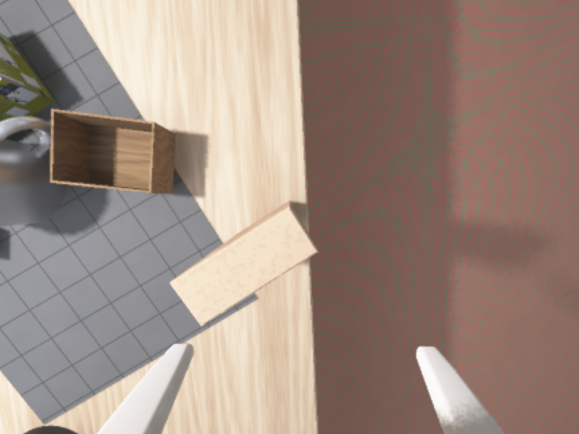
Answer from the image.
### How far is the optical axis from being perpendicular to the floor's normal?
86 deg

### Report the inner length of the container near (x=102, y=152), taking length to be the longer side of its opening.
0.08 m

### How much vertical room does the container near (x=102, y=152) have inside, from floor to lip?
0.05 m

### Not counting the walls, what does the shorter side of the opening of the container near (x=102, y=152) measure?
0.06 m

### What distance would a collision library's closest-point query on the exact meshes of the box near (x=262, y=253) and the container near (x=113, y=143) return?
0.08 m

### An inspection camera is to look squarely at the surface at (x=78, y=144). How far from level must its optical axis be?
0 deg

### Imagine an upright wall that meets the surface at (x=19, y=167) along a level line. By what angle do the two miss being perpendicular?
90 deg

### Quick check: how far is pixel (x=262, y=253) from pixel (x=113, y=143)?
0.26 m

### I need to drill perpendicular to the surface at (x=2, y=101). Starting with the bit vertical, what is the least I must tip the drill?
90 deg

